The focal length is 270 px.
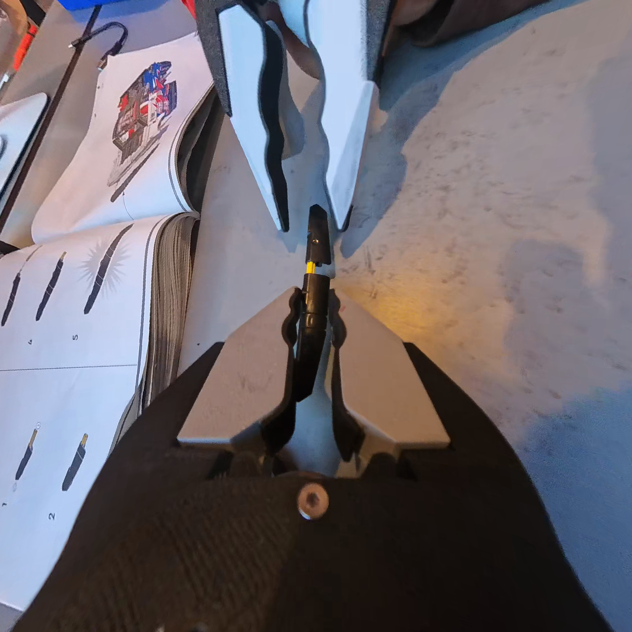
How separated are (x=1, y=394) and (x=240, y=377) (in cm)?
25.8

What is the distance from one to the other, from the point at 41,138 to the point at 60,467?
42.5 cm

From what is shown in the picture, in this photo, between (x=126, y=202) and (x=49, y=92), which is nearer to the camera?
(x=126, y=202)

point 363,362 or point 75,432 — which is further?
point 75,432

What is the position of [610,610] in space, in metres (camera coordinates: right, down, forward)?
(0.106, 0.105, 0.095)

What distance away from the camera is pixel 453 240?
0.150 metres

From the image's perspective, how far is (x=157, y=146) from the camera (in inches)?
8.46

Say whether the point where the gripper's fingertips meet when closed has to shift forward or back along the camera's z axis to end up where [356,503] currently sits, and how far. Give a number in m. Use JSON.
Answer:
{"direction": "back", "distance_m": 0.103}

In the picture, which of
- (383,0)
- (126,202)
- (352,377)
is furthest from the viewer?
(126,202)

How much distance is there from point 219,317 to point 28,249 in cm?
20.2

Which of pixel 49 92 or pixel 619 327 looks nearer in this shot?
pixel 619 327

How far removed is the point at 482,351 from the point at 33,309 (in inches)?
12.27

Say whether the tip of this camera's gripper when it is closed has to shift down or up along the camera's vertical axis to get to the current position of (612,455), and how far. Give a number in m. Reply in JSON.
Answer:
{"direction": "down", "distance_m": 0.071}

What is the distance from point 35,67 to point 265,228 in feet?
1.930

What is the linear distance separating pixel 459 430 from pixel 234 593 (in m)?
0.056

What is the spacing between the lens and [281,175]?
0.516 feet

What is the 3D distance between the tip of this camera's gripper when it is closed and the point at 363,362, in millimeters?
74

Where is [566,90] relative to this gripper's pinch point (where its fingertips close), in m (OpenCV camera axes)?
(0.146, -0.117, 0.002)

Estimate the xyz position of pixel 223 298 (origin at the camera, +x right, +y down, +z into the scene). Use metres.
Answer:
(-0.065, -0.012, 0.187)

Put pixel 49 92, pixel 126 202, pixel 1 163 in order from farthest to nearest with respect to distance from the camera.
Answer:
pixel 49 92 > pixel 1 163 > pixel 126 202

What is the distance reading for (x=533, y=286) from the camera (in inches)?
5.19

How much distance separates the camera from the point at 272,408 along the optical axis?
7.1cm

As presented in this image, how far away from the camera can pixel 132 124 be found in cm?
28.2

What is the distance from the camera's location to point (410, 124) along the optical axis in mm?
181

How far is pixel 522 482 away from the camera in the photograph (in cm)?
5.6

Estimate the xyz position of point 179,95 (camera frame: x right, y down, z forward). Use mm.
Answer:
(-137, -222, 267)

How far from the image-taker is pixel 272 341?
0.095 m
